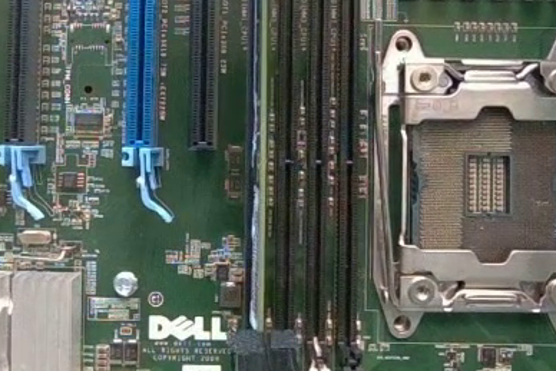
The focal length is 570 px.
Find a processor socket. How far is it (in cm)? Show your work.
Location: (490, 182)
Edges: (490, 310), (492, 60)
Apparent size = sqrt((492 - 490)^2 + (310 - 60)^2) = 250 px
Actual size: about 8.3 cm
Depth = focal length * actual size / apparent size = 570 * 8.3 / 250 = 18.9 cm
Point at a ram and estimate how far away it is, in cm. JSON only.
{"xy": [257, 118], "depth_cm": 17.9}
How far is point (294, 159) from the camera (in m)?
0.190
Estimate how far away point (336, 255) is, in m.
0.188
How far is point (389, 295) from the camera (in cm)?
18.8
